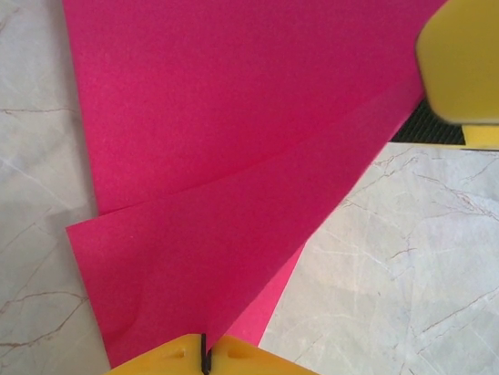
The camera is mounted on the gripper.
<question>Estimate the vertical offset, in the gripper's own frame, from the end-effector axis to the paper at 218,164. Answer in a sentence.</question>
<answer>Looking through the wrist camera, the vertical separation between the gripper's forward line and the paper at 218,164 is 1.5 inches up.</answer>
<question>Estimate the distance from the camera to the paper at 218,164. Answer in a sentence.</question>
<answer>The distance from the camera to the paper at 218,164 comes out to 4.5 inches.</answer>
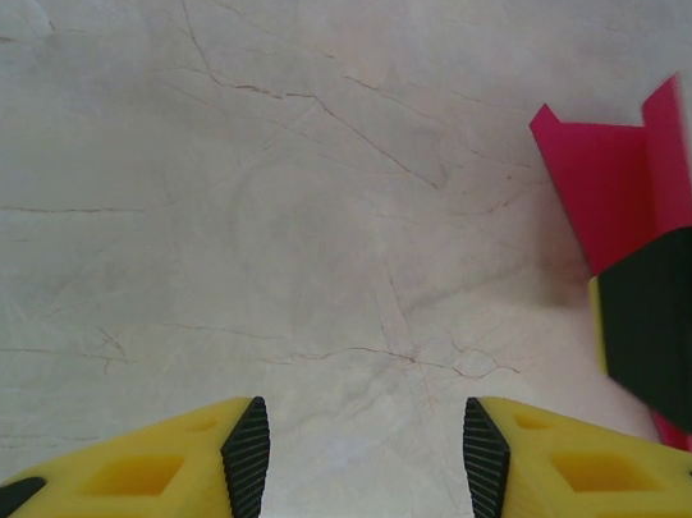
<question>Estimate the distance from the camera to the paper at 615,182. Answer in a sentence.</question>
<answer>The distance from the camera to the paper at 615,182 comes out to 9.6 inches.</answer>
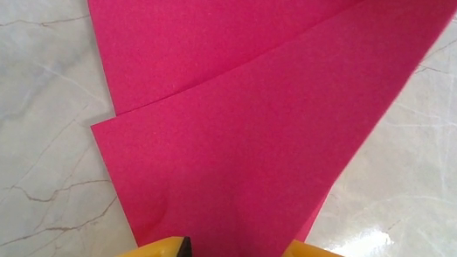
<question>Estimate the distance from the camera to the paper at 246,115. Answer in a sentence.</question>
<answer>The distance from the camera to the paper at 246,115 comes out to 3.6 inches.</answer>
